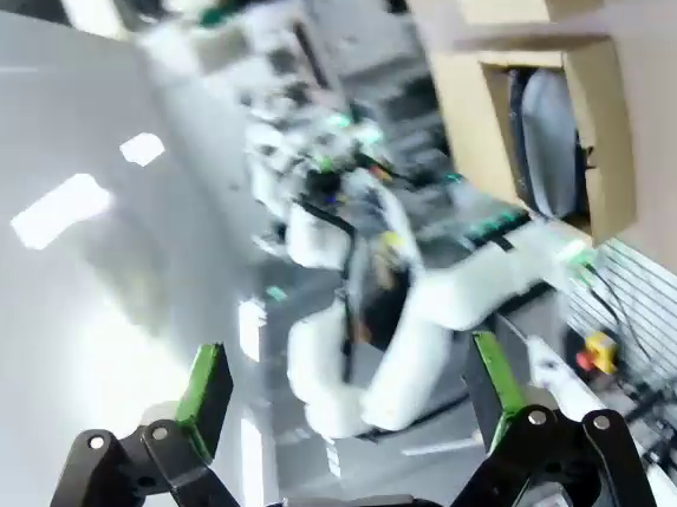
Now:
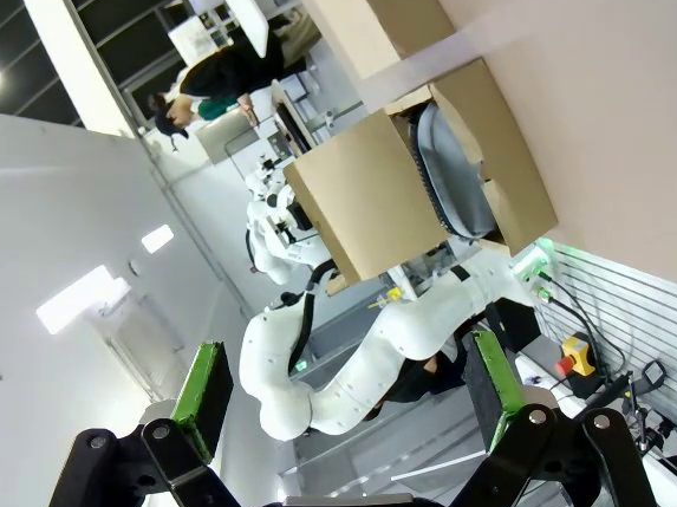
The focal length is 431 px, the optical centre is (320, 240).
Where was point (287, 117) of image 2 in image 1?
[300, 38]
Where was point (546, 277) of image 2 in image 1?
[590, 268]
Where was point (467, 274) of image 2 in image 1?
[512, 250]
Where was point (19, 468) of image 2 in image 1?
out of view
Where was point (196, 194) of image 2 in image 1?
[185, 105]
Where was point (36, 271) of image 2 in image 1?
[18, 180]
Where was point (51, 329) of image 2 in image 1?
[29, 242]
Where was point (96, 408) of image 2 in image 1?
[71, 330]
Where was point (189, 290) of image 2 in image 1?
[172, 205]
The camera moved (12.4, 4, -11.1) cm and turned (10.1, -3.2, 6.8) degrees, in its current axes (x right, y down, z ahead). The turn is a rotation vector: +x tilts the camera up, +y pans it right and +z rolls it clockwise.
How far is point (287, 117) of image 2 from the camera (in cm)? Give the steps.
Same point in image 1: (300, 38)
Lens distortion: too large to triangulate
Depth by eye ≈ 234.7 cm
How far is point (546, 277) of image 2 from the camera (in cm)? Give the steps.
Same point in image 1: (590, 268)
Lens distortion: too large to triangulate
Depth by eye ≈ 83.7 cm
